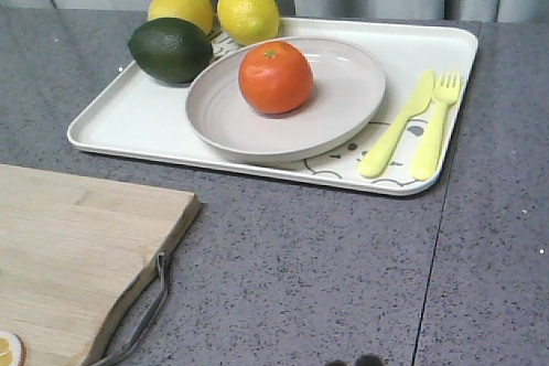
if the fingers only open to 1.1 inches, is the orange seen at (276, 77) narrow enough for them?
No.

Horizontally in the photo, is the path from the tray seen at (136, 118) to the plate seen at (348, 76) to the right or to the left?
Right.

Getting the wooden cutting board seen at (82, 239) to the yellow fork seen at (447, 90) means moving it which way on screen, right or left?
Right.

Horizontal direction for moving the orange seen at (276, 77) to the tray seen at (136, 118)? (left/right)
Left.

